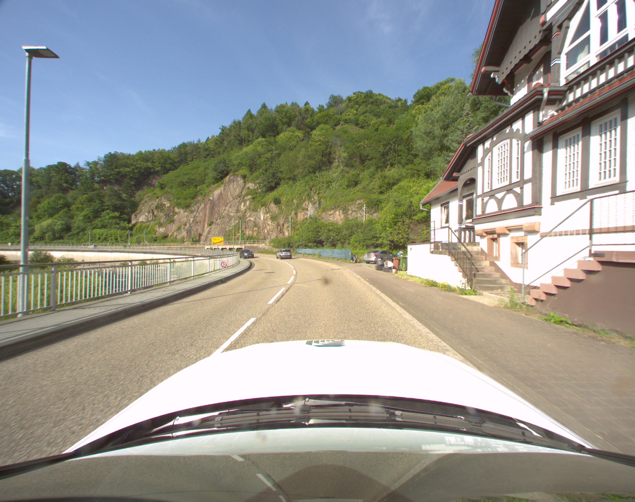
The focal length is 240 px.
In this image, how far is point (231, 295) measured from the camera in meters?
8.75

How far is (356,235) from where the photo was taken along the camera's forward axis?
34948 millimetres

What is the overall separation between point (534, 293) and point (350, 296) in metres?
4.65

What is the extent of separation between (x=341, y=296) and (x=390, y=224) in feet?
75.3

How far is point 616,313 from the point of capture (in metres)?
3.93

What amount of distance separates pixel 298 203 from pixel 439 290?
60.1 m

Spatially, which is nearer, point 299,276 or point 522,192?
point 522,192

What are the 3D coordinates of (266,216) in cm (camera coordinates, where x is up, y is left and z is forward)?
(996, 1711, 7293)

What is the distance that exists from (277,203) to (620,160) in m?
70.0

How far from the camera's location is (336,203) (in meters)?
57.5

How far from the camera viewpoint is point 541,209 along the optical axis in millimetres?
6341

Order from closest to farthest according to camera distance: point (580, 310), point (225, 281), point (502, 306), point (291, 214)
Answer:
point (580, 310)
point (502, 306)
point (225, 281)
point (291, 214)

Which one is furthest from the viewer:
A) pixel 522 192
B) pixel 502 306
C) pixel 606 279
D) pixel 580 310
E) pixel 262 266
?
pixel 262 266

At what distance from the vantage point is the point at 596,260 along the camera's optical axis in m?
4.20

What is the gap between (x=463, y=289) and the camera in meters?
7.58

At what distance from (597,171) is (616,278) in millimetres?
2712

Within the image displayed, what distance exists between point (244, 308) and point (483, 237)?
28.2ft

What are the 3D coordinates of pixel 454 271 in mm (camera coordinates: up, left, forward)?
(-790, -4908, 8816)

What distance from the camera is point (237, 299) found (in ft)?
26.3

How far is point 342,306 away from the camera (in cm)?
641

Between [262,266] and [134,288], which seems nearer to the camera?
[134,288]

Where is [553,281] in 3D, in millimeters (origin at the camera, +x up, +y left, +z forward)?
(-660, -4798, 4934)

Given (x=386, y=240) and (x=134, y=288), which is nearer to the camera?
(x=134, y=288)
